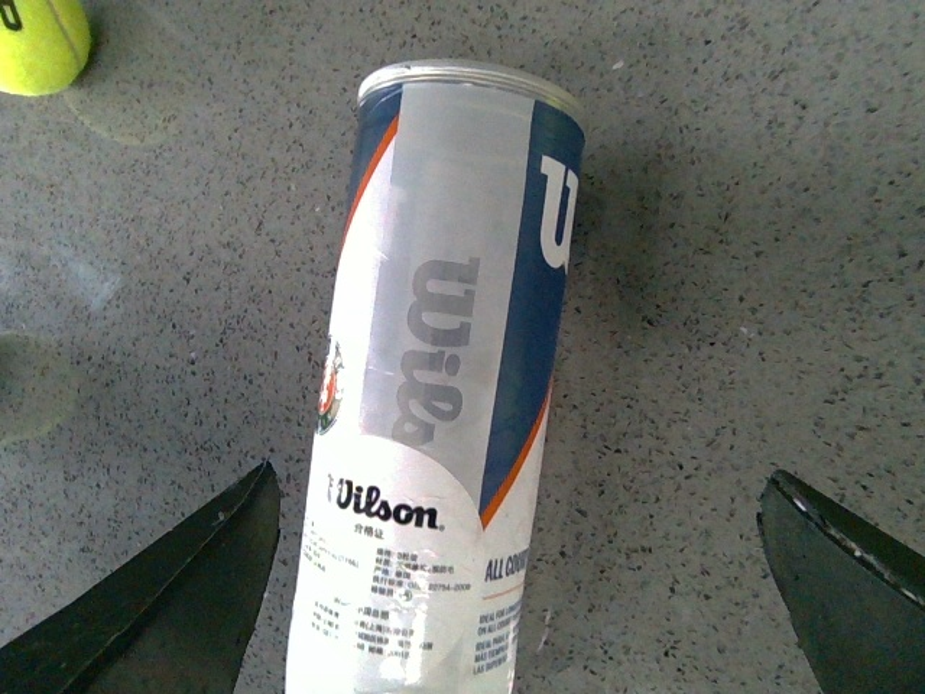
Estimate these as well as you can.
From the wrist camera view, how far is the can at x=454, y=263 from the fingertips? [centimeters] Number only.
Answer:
7.4
